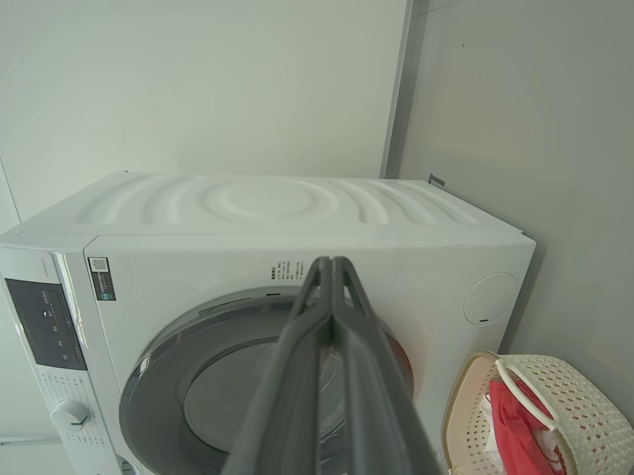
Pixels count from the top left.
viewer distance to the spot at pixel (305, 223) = 43.0 centimeters
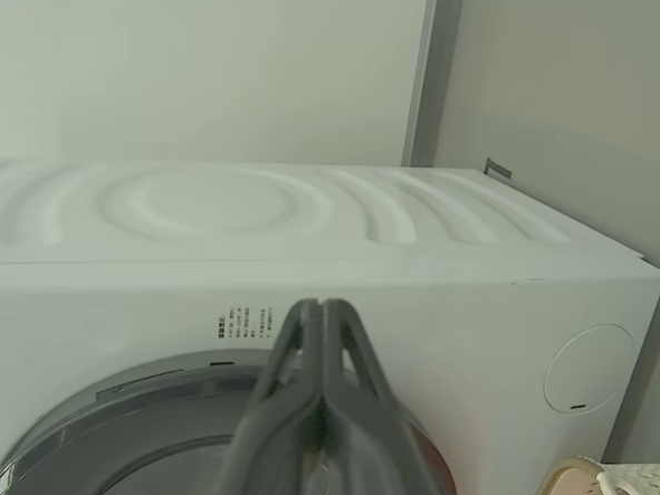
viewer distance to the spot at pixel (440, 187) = 60.9 centimeters
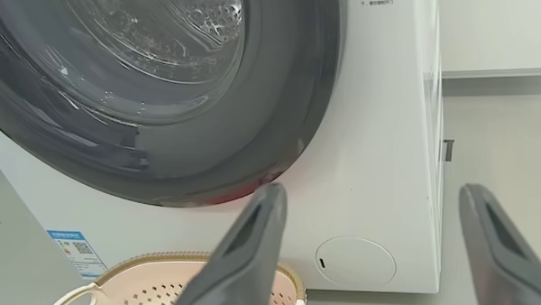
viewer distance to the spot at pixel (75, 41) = 54.5 centimeters
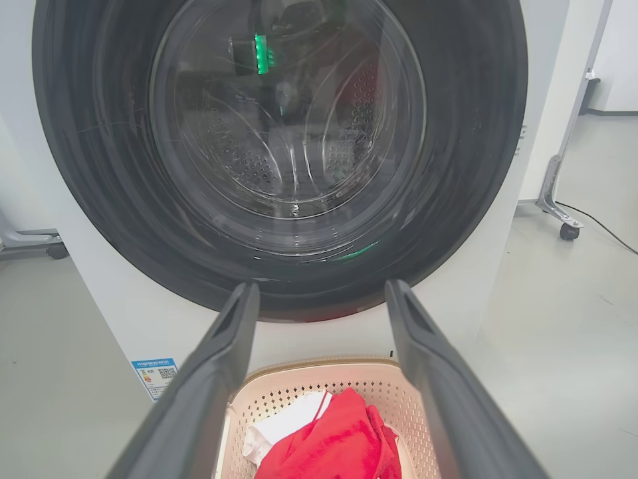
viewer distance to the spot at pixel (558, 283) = 81.0 centimeters
